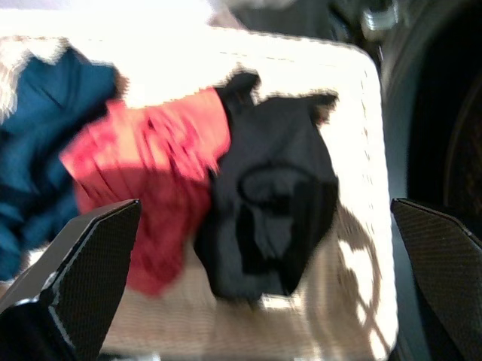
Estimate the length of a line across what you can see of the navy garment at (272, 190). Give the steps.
True size ~ 12.7 cm
Endpoints: (212, 182), (336, 200)
Size in pixels = sqrt((336 - 212)**2 + (200 - 182)**2) = 125 px
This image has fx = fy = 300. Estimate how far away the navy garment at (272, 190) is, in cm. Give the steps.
Distance from the camera = focal length * true size / size in pixels = 300 * 12.7 / 125 = 30.5 cm
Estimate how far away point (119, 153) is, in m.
0.27
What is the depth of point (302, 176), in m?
0.29
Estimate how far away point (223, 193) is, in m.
0.29
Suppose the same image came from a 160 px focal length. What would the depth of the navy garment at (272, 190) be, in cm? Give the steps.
Distance from the camera = focal length * true size / size in pixels = 160 * 12.7 / 125 = 16.3 cm
